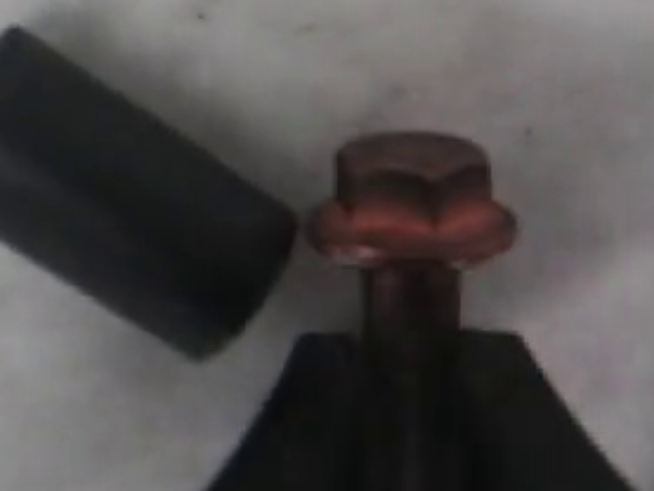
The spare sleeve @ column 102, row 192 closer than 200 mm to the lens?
Yes
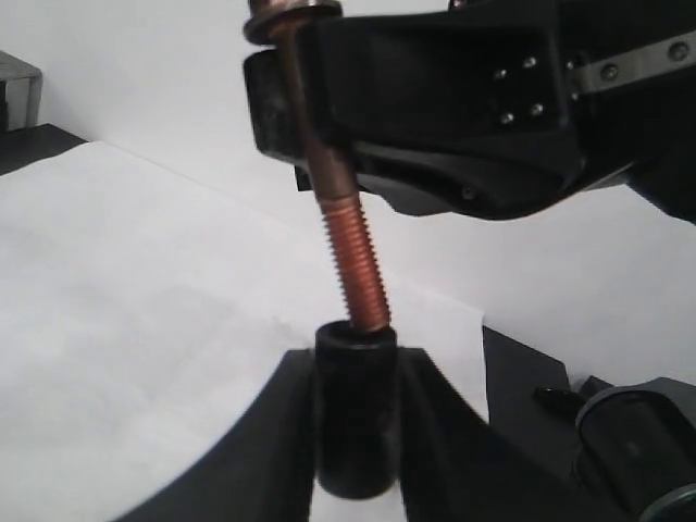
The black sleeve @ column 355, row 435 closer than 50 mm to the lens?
No
